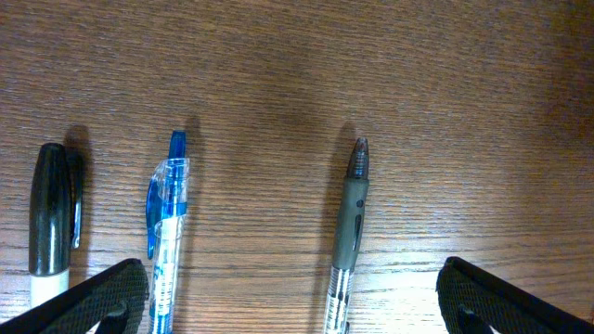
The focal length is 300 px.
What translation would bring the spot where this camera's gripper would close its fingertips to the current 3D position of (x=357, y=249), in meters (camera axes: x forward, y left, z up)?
(0.034, -0.027, -0.001)

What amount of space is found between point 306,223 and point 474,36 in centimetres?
10.9

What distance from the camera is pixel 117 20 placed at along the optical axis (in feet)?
0.371

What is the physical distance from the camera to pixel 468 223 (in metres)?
0.144

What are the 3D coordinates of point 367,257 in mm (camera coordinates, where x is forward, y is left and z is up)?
(142, -33, -42)

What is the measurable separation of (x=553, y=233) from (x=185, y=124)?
18.5cm

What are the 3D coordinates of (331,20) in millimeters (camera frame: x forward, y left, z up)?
(121, -14, 59)

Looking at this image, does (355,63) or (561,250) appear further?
(561,250)

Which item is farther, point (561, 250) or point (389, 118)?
point (561, 250)

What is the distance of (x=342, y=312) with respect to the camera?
0.135m

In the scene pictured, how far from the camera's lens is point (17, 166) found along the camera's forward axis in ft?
0.388

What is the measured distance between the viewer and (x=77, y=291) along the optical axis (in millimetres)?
70

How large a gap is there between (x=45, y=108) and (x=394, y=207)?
0.150 m

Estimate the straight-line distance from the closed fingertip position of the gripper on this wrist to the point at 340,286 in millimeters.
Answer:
45

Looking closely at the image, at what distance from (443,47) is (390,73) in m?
0.026

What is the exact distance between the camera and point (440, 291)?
0.096 metres

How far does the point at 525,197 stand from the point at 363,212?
0.085 m

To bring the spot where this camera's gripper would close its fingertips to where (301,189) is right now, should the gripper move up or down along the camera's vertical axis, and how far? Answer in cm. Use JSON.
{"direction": "up", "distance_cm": 2.4}

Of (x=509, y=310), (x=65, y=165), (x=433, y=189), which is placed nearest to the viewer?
(x=509, y=310)

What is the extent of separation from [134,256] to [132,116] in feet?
0.196

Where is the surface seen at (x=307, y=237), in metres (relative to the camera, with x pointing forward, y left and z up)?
(0.136, -0.004, -0.031)

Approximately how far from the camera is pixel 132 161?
0.123 meters

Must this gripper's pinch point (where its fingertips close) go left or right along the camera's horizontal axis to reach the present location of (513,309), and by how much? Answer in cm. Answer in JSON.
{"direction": "right", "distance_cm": 4.7}

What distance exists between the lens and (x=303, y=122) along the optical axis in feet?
0.417

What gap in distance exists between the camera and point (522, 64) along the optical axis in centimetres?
13.3

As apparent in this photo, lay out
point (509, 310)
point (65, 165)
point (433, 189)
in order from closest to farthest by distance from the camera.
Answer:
point (509, 310)
point (65, 165)
point (433, 189)

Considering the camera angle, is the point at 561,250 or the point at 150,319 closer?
the point at 150,319
